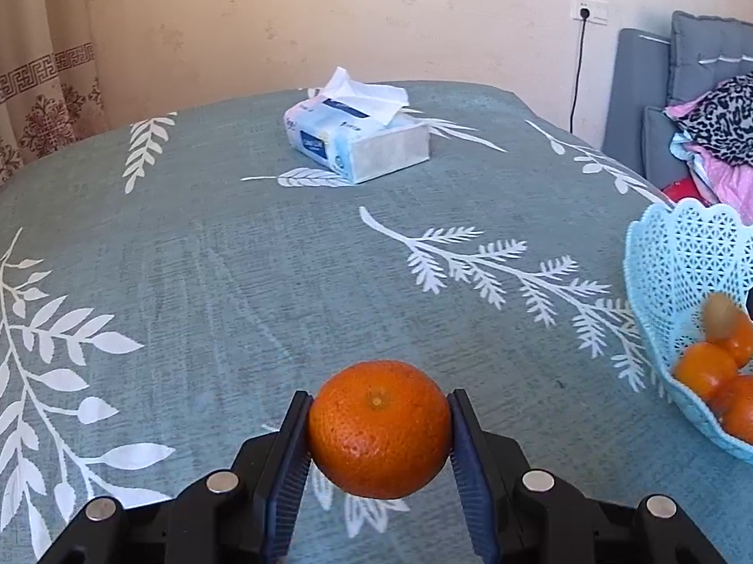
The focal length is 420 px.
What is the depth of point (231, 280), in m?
0.269
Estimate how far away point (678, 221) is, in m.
0.241
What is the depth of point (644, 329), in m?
0.166
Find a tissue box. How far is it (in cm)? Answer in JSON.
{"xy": [336, 135], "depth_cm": 34.5}
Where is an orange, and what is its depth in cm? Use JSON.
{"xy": [378, 421], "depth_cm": 9.8}
